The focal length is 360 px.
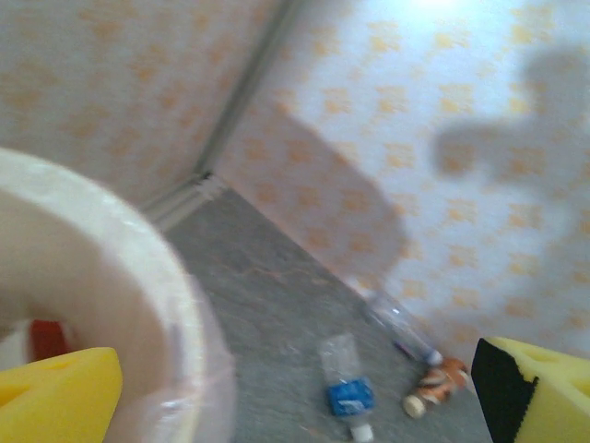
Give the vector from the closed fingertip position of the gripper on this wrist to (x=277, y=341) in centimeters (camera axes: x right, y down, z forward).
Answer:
(-2.2, 16.5, 51.8)

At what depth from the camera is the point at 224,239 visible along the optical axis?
683 mm

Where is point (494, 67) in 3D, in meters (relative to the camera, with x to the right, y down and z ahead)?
(0.287, -0.217, 0.505)

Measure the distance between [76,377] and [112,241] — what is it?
0.22 m

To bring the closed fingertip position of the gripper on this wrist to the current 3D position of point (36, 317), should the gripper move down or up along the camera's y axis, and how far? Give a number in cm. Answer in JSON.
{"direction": "down", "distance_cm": 5.7}

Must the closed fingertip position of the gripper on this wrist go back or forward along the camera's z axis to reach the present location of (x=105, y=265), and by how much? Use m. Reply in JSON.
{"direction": "forward", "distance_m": 0.194}

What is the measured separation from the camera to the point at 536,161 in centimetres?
53.9

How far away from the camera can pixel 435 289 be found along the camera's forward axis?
28.16 inches

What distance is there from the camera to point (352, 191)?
27.10 inches

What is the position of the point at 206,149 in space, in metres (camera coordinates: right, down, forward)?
(-0.174, -0.151, 0.746)

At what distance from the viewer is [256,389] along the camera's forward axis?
1.774ft

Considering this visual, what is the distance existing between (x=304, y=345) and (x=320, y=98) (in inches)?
16.98

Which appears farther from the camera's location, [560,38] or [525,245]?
[525,245]

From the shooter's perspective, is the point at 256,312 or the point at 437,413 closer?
the point at 256,312

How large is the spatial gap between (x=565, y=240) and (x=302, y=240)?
18.24 inches

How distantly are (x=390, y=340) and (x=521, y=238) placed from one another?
1.048 ft

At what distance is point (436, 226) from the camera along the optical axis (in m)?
0.65

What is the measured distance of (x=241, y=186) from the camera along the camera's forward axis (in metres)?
0.79

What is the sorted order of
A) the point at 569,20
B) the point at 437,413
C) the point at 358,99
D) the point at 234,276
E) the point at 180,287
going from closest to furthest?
the point at 180,287
the point at 569,20
the point at 358,99
the point at 234,276
the point at 437,413

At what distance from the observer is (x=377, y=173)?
2.139 ft

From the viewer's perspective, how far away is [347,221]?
723 millimetres

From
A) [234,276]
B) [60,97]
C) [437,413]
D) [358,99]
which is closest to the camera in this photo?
[60,97]

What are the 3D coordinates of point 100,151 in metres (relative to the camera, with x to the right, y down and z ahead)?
(-0.240, -0.089, 0.457)

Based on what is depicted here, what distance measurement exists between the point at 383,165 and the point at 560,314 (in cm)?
40.9

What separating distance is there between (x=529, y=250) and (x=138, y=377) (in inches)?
24.44

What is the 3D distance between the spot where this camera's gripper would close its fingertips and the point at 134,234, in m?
0.21
